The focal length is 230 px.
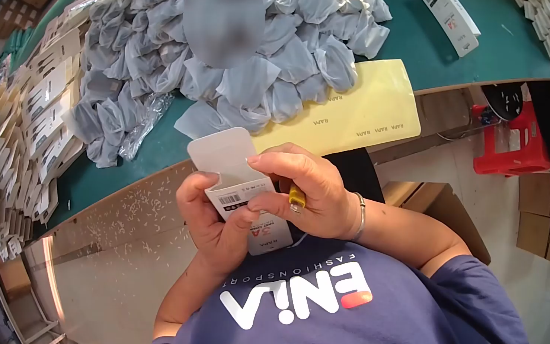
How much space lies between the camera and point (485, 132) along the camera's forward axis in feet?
2.758

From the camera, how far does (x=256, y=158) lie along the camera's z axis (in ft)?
0.616

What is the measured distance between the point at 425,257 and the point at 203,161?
293 millimetres

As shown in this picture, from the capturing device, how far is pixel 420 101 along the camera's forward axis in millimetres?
977

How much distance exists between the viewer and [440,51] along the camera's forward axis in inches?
10.65

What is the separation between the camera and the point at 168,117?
12.47 inches

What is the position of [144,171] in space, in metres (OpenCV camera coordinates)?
(-0.209, -0.004, 0.325)

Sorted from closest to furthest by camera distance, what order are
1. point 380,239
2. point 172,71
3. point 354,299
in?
point 354,299 < point 380,239 < point 172,71

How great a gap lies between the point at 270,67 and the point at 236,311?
26.9cm

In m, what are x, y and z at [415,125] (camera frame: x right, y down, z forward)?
(0.199, -0.071, 0.281)

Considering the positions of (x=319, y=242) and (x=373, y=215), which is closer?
(x=373, y=215)

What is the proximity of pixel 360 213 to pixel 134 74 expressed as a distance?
0.342m

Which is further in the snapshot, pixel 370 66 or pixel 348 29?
pixel 370 66

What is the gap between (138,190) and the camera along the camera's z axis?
113.4 centimetres

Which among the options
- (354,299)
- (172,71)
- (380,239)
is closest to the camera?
(354,299)

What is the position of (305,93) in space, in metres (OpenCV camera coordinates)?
(0.036, -0.098, 0.275)

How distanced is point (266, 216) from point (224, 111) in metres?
0.144

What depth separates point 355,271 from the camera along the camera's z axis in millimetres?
192

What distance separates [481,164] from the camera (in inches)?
34.78

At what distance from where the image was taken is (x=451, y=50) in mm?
269

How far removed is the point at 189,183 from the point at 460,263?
1.029ft

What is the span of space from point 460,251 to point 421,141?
911mm

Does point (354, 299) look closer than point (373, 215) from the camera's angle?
Yes
